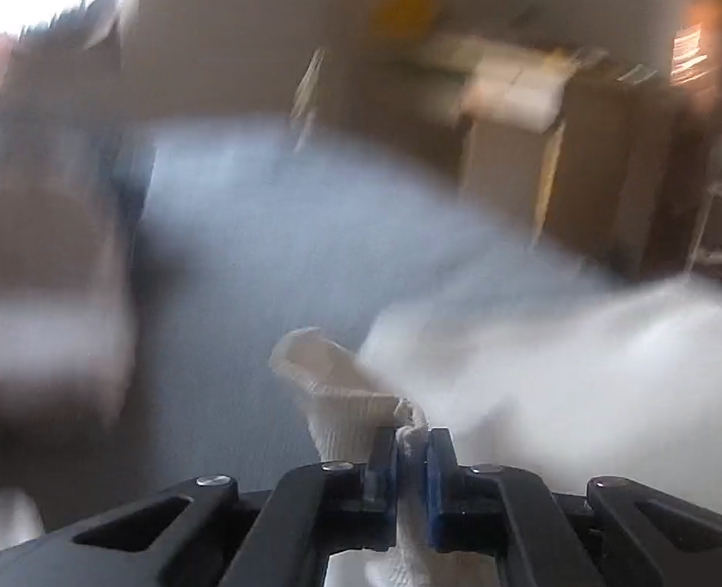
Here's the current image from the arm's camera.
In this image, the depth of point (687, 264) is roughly 1246 millimeters.
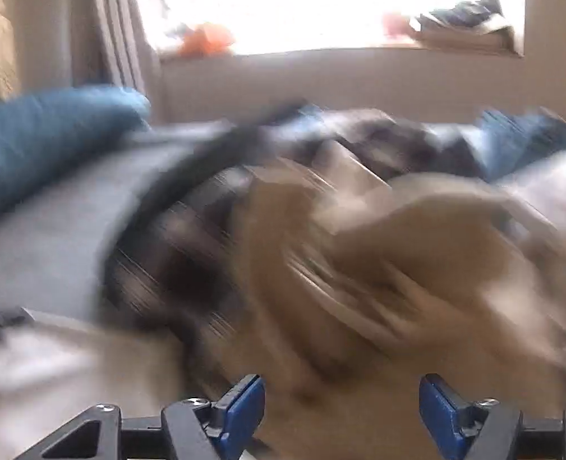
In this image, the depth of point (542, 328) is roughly 200 millimeters.
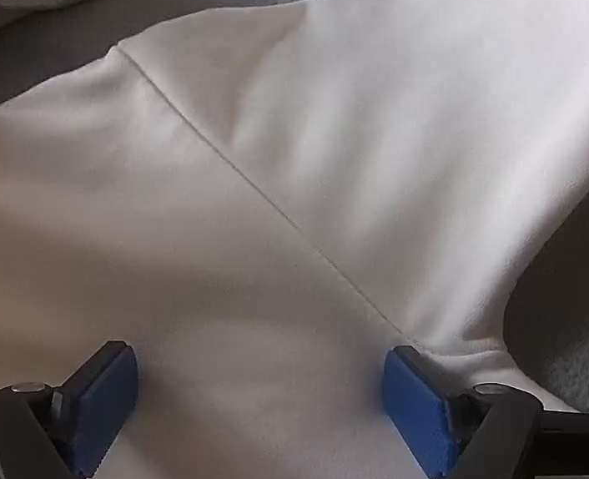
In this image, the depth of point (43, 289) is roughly 156 millimeters.
